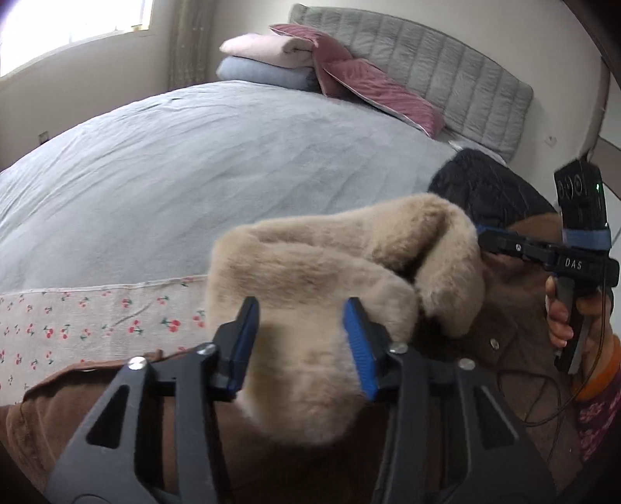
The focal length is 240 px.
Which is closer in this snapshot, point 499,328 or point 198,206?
point 499,328

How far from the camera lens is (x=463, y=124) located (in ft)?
3.285

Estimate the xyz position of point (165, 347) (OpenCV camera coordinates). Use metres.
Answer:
(-0.118, 0.085, 0.168)

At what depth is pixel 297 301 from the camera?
134 mm

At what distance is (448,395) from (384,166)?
53.1 centimetres

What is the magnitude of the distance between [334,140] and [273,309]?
0.537 m

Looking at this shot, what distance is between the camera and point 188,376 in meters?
0.063

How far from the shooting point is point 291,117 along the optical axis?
643 mm

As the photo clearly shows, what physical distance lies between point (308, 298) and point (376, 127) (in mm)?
819

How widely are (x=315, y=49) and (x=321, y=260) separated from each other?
1196 mm

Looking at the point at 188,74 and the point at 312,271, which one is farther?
the point at 188,74

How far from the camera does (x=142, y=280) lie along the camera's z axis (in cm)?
20.6

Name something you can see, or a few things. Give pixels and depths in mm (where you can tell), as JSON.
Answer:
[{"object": "brown coat", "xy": [89, 403]}, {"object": "bed", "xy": [217, 171], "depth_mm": 367}]

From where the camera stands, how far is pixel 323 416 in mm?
94

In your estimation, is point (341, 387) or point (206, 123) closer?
point (341, 387)

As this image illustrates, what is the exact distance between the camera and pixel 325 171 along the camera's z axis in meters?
0.432

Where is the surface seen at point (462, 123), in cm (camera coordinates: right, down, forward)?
(91.2, -71.5, 100.2)

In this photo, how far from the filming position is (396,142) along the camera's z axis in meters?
0.678
